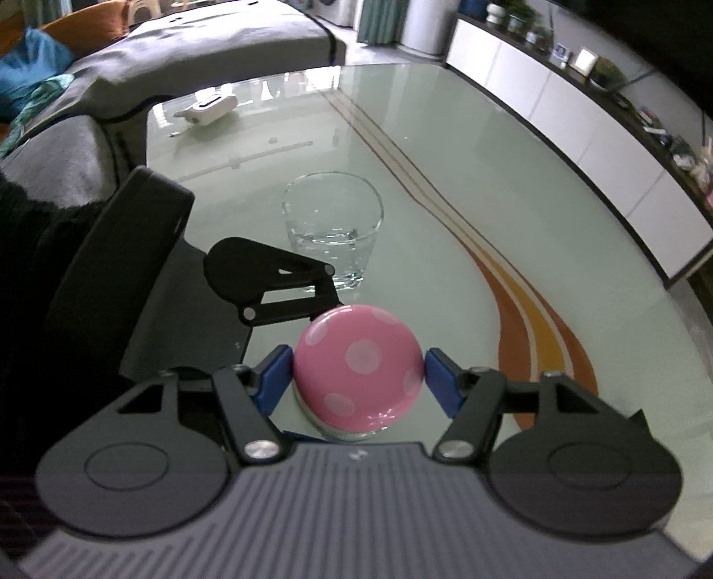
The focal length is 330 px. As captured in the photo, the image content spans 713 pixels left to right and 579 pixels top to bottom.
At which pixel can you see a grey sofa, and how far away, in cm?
(223, 48), 80.8 cm

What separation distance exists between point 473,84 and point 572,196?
208.0 centimetres

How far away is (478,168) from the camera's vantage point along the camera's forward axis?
0.496m

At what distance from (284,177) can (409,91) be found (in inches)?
15.41

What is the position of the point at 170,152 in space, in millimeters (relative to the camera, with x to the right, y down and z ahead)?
(-294, -194, 435)

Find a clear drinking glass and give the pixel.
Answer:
(331, 226)

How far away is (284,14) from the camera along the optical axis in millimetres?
1083

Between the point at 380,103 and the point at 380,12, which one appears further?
the point at 380,12

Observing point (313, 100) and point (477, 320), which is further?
point (313, 100)

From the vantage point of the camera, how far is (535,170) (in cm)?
52.5

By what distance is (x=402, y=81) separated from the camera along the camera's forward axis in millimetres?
648

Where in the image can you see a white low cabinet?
(579, 115)

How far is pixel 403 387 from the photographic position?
0.121 metres

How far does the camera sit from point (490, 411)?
6.7cm

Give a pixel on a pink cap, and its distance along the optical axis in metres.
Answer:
(358, 360), 0.124 metres

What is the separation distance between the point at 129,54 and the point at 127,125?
0.342m

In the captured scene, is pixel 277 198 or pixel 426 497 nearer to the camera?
pixel 426 497

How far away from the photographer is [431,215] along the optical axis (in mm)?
417

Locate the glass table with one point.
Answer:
(446, 156)

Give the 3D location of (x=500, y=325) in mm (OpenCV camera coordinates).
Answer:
(163, 57, 338)

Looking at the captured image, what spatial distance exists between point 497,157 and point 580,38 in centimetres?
221.3

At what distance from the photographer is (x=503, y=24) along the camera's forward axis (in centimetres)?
184.7
